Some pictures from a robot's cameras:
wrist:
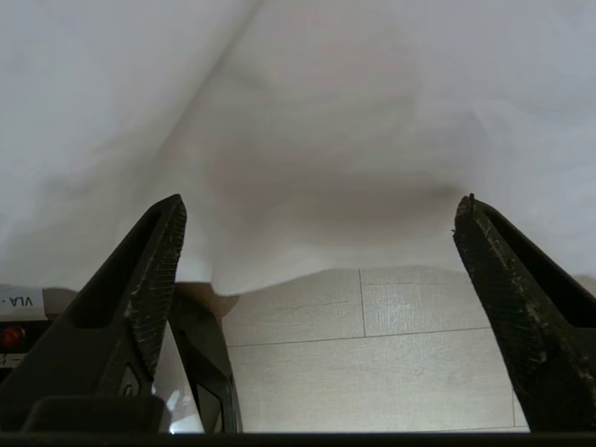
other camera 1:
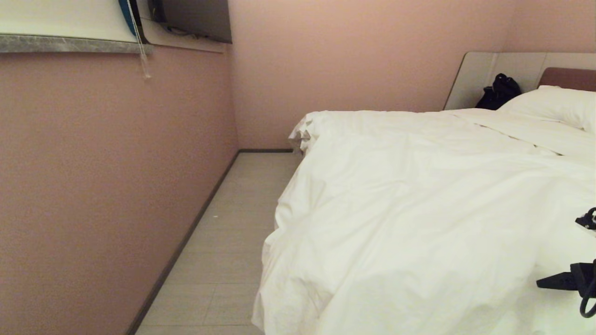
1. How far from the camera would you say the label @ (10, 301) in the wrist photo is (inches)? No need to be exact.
About 23 inches
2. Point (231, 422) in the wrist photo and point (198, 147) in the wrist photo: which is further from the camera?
Point (231, 422) in the wrist photo
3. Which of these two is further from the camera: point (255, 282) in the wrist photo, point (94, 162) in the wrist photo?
Point (255, 282) in the wrist photo
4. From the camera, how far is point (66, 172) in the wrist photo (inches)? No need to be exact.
About 6 inches
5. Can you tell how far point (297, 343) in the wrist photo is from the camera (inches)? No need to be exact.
About 32 inches
